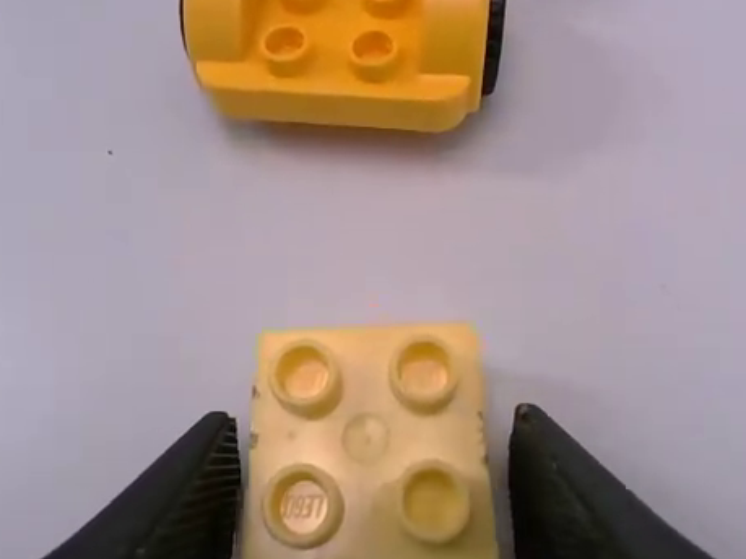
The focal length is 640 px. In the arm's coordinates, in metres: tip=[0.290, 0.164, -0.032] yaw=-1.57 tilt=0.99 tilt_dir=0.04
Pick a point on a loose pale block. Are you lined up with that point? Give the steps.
Loose pale block: pixel (366, 455)
Going straight down, the gripper lands at: (372, 444)
Offset right in the image ~ 0.000 m
Offset up in the image ~ -0.004 m
Image right, in the arm's axes = (cos(yaw), sin(yaw)) = (cos(-1.57), sin(-1.57)) = (0.001, -1.000)
Image up, in the arm's axes = (-sin(yaw), cos(yaw)) = (1.000, 0.001)
Move = offset right * image right + offset up * image up = 0.000 * (0.001, -1.000) + (-0.004) * (1.000, 0.001) = (-0.004, 0.000) m
Target = tip + move = (0.290, 0.164) + (-0.004, 0.000) = (0.286, 0.164) m
Length of the move = sqrt((-0.004)**2 + 0.000**2) = 0.004 m
Lined up (within 0.02 m)? 0.004 < 0.02, so yes
